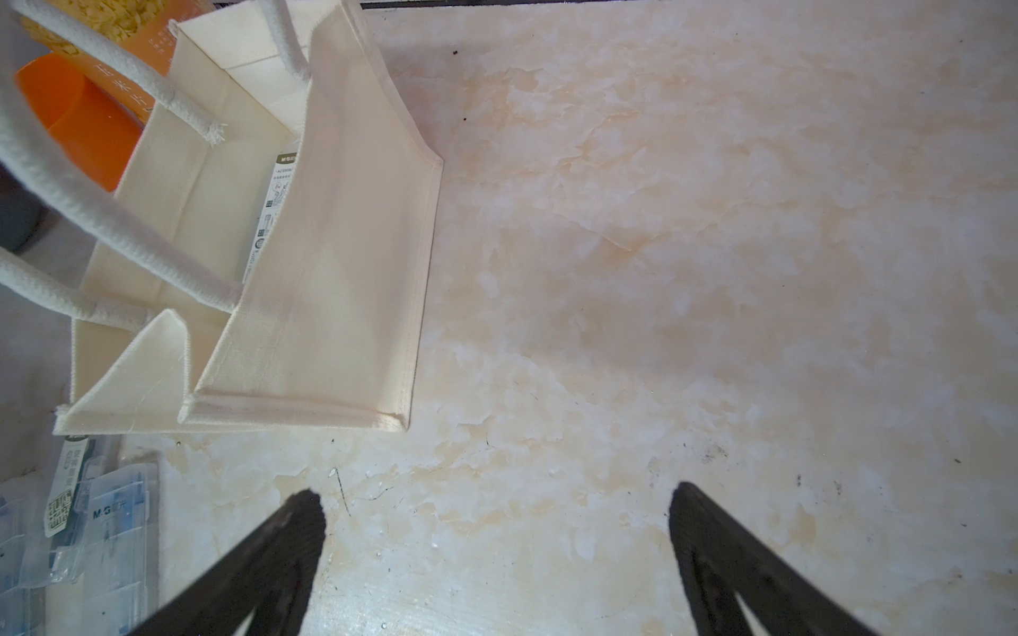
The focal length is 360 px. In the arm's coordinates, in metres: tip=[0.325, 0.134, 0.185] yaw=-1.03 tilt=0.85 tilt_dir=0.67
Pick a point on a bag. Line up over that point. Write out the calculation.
Bag: at (199, 352)
Going straight down, the gripper lands at: (535, 479)
Error right in the image ≈ -0.145 m
Error up in the image ≈ 0.053 m
Image right, in the arm's axes = (cos(yaw), sin(yaw)) = (cos(-1.03), sin(-1.03)) = (0.515, -0.857)
Image up, in the arm's axes = (-sin(yaw), cos(yaw)) = (0.857, 0.515)
Move = error right × image right + error up × image up = -0.145 × (0.515, -0.857) + 0.053 × (0.857, 0.515) = (-0.029, 0.152) m
Goal = tip + move = (0.325, 0.134) + (-0.029, 0.152) = (0.296, 0.286) m
Distance to move = √((-0.029)² + 0.152²) = 0.155 m
Lined up to begin with (within 0.02 m)? 0.155 ≥ 0.02, so no
